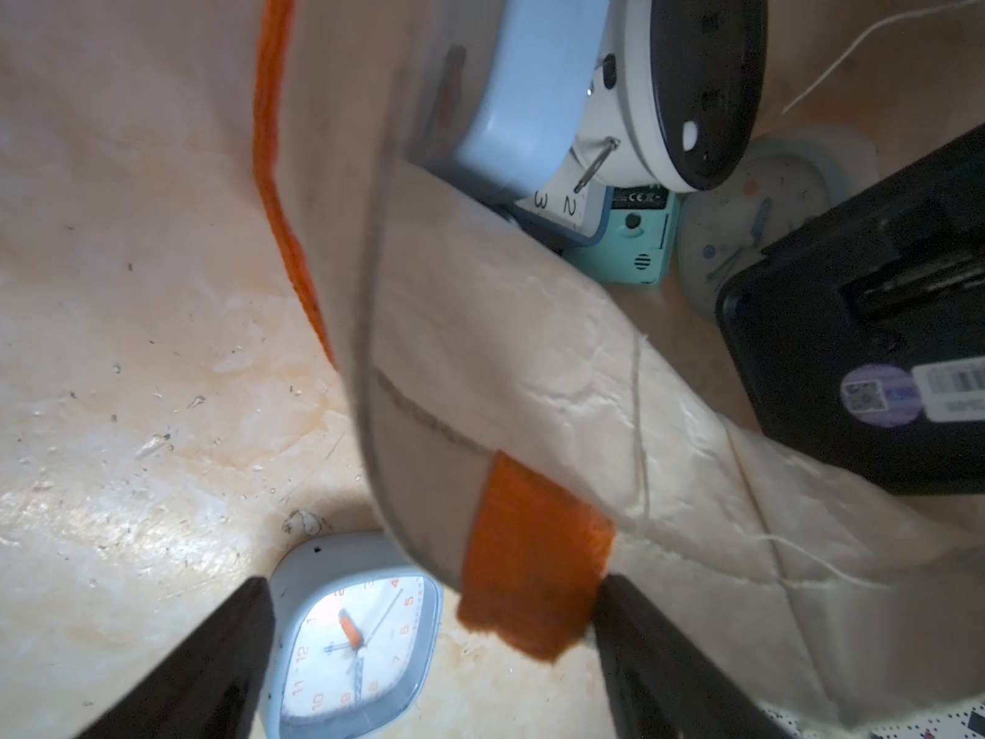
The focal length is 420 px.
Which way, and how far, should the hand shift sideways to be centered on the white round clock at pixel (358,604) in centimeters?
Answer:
left 3.7
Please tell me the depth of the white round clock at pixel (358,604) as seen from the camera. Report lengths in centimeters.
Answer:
21.0
